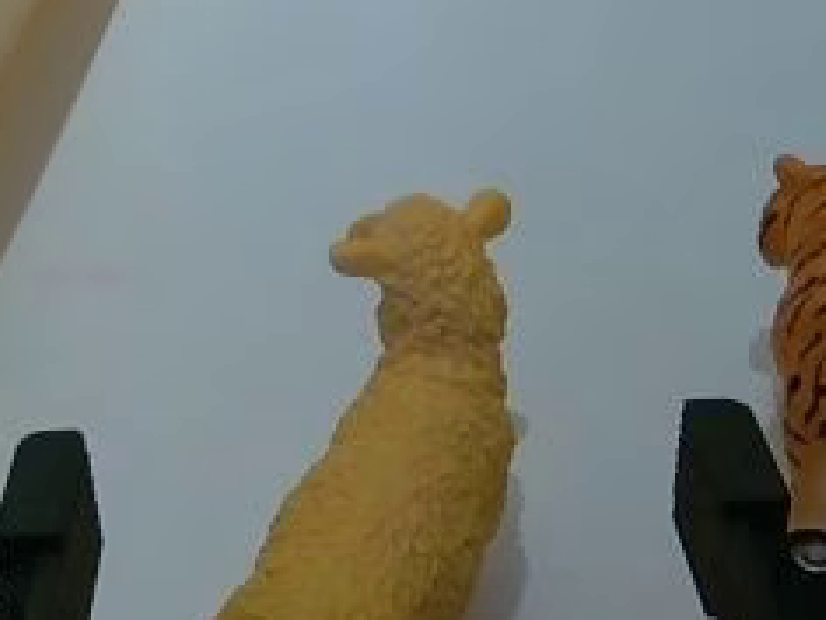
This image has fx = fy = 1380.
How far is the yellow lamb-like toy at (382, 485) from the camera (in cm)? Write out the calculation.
Physical size ≈ 2.9 cm
Edges: (314, 462), (503, 527)
Apparent size = √((503 − 314)² + (527 − 462)²) = 200 px
Depth = focal length × physical size ÷ apparent size = 1380 × 2.9 ÷ 200 = 20.0 cm
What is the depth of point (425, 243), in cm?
21.3
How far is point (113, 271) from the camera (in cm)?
28.8
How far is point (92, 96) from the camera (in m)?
0.33
